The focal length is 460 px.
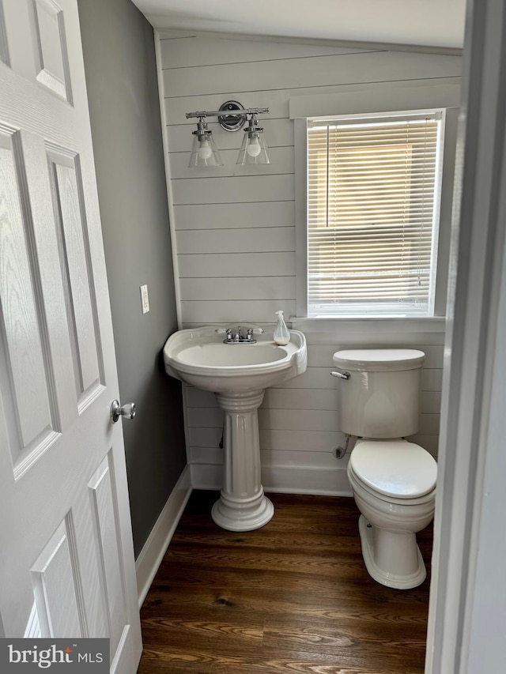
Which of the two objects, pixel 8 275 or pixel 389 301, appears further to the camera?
pixel 389 301

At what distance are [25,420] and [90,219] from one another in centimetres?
54

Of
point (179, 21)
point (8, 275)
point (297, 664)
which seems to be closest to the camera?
point (8, 275)

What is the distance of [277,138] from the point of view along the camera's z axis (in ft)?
6.95

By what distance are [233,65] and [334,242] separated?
35.6 inches

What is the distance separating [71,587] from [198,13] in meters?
1.99

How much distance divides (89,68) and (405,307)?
1655 mm

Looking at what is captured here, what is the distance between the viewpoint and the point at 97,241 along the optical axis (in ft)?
3.99

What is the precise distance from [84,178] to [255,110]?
109 cm

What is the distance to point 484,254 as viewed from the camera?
1.56 ft

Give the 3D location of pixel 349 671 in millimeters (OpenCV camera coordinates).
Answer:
(315, 1098, 1524)

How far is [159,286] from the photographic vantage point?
209cm

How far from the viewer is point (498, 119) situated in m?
0.44

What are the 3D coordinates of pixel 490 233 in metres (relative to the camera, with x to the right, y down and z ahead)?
(0.24, -0.10, 0.47)

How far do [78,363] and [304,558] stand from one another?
4.75 feet

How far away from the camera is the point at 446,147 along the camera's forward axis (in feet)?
6.66

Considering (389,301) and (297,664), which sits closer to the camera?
(297,664)

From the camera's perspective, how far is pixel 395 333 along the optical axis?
88.2 inches

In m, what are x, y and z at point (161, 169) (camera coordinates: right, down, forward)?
(-0.42, -0.77, 2.14)

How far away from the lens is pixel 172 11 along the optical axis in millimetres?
1826

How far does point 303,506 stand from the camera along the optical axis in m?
2.40

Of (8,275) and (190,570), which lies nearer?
(8,275)

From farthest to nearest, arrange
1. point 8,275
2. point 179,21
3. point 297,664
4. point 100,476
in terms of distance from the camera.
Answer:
point 179,21 > point 297,664 > point 100,476 > point 8,275
